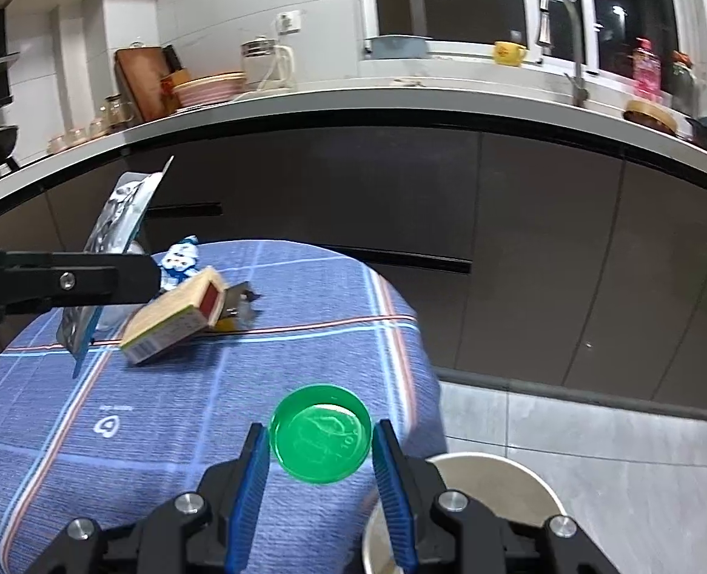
Prompt: What's the length of the vector from pixel (494,392) to pixel (330,310)? [inches] Reply in plain English.
Response: About 32.2 inches.

Prompt: What's the length of the vector from pixel (287,197) to pixel (151,47)? [inches] Reply in plain English.
Response: About 44.3 inches.

Prompt: What's the length of the vector from pixel (32,452) to pixel (461,109)? [inches] Reply in plain English.
Response: About 34.3 inches.

